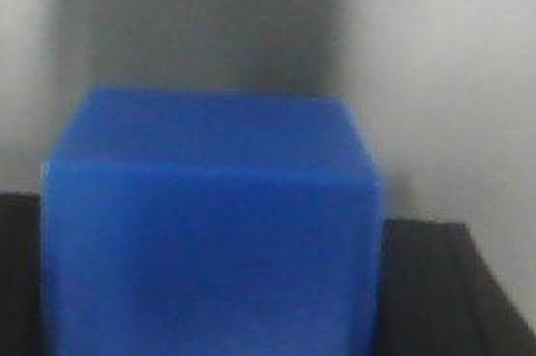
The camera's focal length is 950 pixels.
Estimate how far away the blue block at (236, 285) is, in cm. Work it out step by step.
True size ≈ 3.3 cm
Edge pixels: (45, 275), (375, 293)
Size in the image = √((375 - 45)² + (293 - 275)²) = 330 px
Depth = focal length × true size / size in the image = 950 × 3.3 / 330 = 9.5 cm
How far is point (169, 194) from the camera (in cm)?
9.5
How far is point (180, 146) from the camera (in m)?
0.103
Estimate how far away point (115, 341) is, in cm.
9.9
